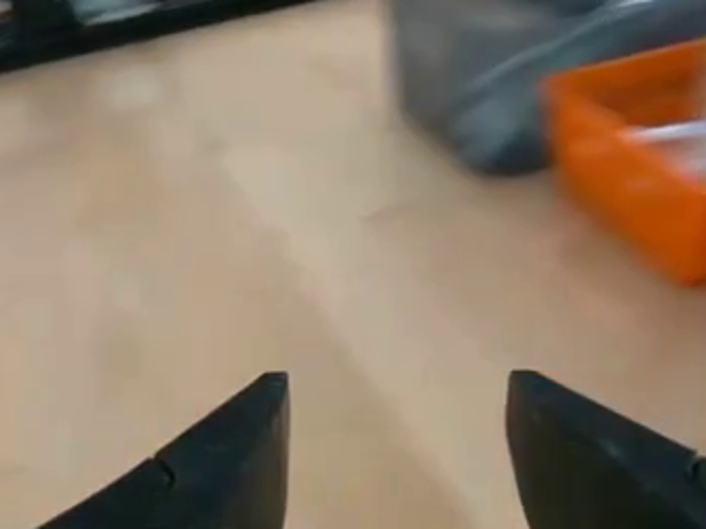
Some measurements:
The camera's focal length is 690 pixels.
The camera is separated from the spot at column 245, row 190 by 14.4 in.
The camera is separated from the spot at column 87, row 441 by 9.4 in.
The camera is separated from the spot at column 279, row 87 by 18.3 in.
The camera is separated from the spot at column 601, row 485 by 3.0 in.
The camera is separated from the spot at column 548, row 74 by 12.9 in.
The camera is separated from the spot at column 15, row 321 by 11.5 in.
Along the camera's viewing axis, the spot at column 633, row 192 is 11.4 in out.
